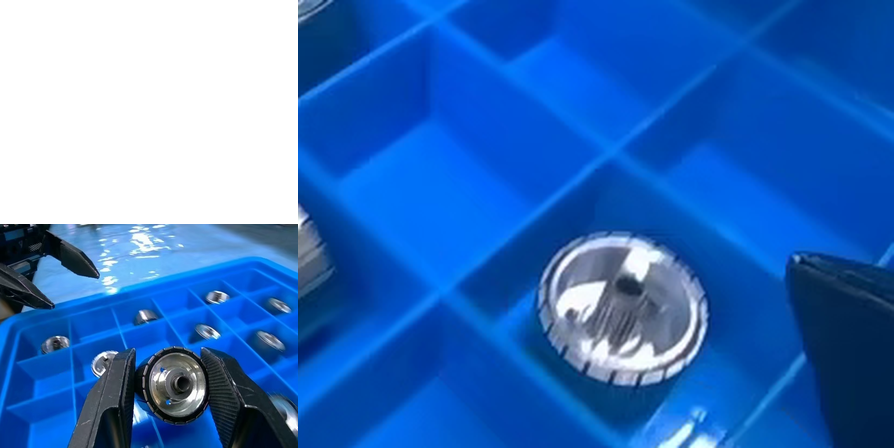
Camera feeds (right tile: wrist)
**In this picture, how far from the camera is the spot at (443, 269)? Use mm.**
201 millimeters

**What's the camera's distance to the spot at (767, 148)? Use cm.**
22.8 centimeters

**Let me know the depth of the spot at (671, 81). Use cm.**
23.6 centimeters

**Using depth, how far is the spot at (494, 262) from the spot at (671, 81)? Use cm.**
8.7 centimeters

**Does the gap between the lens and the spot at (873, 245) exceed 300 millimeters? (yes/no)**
no

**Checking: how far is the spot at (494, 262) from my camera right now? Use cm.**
17.4 centimeters

